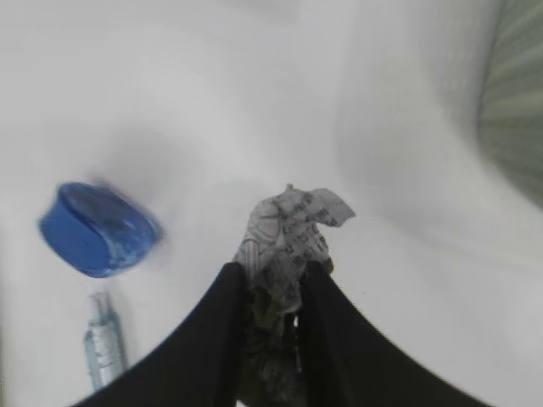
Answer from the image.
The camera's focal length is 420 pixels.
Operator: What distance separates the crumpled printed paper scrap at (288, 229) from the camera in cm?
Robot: 11.0 centimeters.
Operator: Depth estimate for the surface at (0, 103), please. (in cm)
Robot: About 18.2 centimeters.
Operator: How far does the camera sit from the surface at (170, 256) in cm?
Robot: Around 18.8 centimeters.
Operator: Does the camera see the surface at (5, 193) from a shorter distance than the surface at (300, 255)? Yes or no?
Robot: No.
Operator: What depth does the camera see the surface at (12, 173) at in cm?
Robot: Depth: 18.6 centimeters.
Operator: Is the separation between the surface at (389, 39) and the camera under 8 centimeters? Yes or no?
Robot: No.
